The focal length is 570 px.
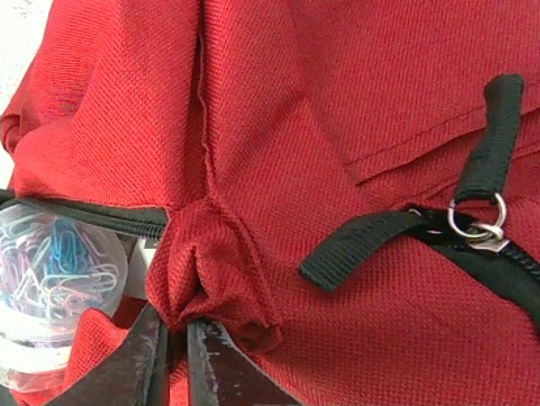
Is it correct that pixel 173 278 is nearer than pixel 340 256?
Yes

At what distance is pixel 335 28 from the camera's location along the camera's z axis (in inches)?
8.32

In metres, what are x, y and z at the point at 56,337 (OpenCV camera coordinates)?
(-0.076, 0.048, 0.192)

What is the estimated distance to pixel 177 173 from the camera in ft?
0.510

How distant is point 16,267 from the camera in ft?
0.634

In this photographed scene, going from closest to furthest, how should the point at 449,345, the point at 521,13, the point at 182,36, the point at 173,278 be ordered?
the point at 173,278, the point at 182,36, the point at 449,345, the point at 521,13

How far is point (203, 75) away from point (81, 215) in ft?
0.228

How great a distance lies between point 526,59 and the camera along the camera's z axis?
22.1 centimetres

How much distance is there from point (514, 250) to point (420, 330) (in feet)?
0.144

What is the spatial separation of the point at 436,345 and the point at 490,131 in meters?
0.078

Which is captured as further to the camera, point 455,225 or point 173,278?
point 455,225

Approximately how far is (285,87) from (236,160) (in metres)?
0.032

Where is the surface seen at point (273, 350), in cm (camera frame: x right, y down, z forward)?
(0.1, 4.1, 15.7)

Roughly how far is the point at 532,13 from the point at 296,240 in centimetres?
12.7

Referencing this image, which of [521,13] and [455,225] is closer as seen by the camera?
[455,225]

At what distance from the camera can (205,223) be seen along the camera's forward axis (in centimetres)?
15.3

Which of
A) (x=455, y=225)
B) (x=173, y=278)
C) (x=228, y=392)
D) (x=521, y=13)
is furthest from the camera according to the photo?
(x=521, y=13)

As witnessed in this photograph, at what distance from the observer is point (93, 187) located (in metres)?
0.170

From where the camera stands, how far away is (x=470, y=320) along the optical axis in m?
0.181

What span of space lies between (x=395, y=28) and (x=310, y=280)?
0.338ft

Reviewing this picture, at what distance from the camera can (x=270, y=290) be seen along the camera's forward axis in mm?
159

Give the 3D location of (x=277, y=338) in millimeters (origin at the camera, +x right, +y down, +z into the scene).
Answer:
(2, 37, 156)

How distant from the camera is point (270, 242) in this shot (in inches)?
6.54
